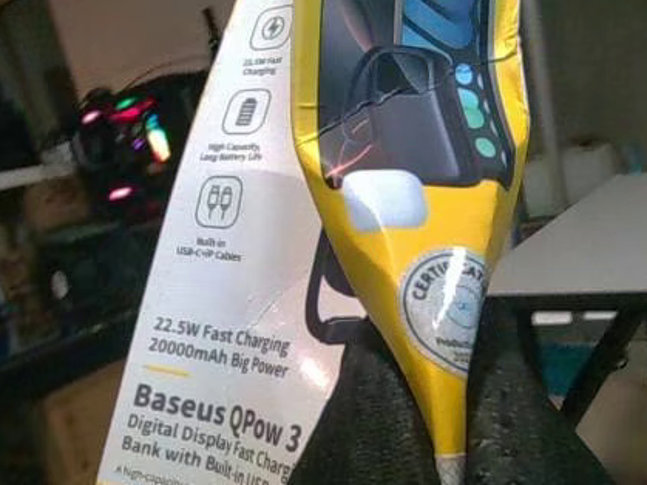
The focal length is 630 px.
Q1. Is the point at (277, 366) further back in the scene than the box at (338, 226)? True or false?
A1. true

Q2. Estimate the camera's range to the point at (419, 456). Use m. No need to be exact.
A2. 0.06 m

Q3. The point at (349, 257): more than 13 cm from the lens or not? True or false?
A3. false

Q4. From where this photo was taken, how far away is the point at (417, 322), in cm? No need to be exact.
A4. 7 cm

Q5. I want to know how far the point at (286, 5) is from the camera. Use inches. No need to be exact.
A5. 6 in

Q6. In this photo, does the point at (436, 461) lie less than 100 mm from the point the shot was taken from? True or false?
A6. true

